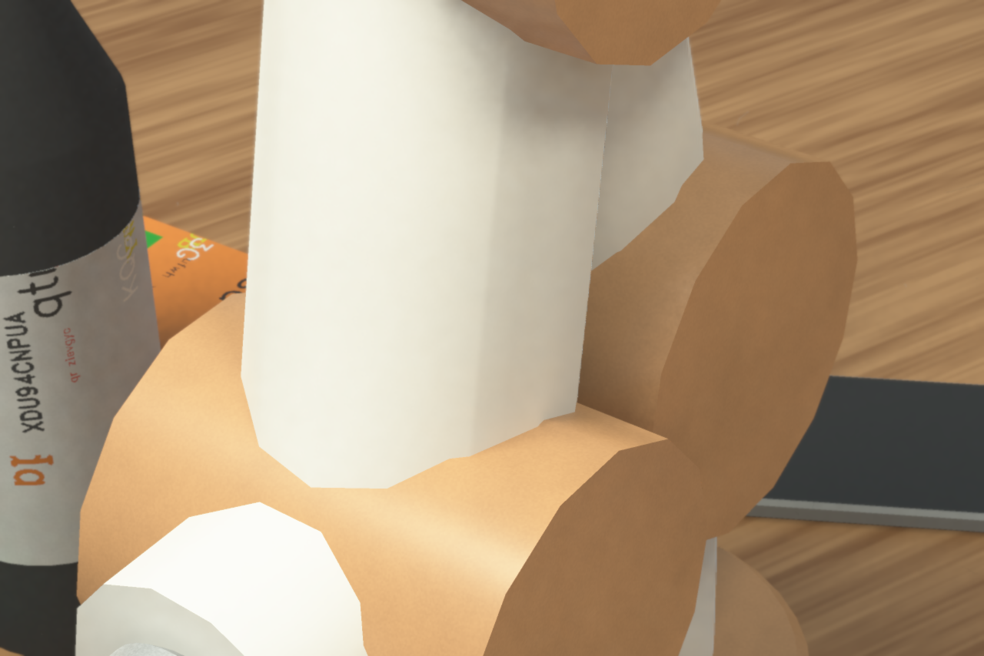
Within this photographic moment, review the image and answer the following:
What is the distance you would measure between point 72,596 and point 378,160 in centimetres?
30.0

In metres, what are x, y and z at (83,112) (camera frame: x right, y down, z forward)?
(-0.116, -0.061, 0.714)

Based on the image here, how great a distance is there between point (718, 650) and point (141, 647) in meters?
0.243

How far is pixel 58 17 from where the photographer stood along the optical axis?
71.0 cm

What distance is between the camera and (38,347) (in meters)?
0.741

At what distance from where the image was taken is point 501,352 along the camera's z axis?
22.20 inches

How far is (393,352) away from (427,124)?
5.3cm

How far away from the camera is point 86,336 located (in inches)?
29.39

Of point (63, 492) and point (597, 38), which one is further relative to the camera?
point (63, 492)

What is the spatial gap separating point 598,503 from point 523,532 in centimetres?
2.5

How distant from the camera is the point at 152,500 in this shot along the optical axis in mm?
592

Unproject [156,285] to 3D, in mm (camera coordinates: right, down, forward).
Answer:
(-116, -15, 866)

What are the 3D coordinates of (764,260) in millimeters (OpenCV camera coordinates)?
(69, -17, 635)

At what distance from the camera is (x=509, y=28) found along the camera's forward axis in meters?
0.536

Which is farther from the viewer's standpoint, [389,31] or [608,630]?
[608,630]

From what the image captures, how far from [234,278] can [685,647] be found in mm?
234

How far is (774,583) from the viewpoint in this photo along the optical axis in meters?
0.832

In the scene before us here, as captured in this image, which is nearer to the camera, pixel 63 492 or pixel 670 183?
pixel 670 183

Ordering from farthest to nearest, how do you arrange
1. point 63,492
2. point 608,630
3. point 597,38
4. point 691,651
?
point 63,492, point 691,651, point 608,630, point 597,38

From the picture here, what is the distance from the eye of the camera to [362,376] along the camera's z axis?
0.562 meters

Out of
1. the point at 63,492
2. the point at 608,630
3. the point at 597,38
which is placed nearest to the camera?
the point at 597,38

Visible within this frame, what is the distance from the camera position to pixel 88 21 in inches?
45.87

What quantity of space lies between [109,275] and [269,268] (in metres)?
0.183
